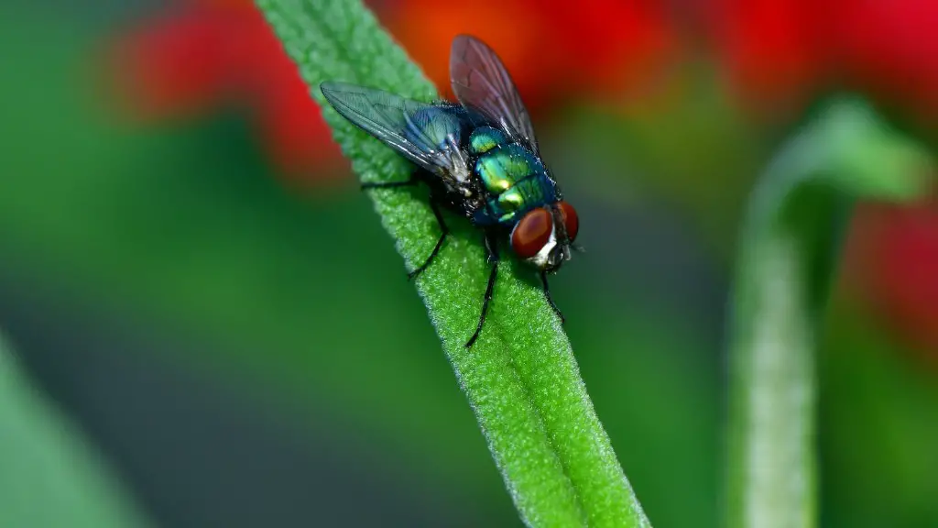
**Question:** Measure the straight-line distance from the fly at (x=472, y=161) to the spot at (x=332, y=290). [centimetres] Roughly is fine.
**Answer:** 2 cm

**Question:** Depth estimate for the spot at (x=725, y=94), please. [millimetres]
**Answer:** 61 mm

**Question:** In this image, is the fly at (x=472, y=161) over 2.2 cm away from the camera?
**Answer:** Yes

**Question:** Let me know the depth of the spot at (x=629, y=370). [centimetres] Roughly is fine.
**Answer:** 7 cm

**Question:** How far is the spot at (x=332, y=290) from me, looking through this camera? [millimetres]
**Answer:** 71 mm

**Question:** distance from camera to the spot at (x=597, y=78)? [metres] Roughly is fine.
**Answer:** 0.06 m

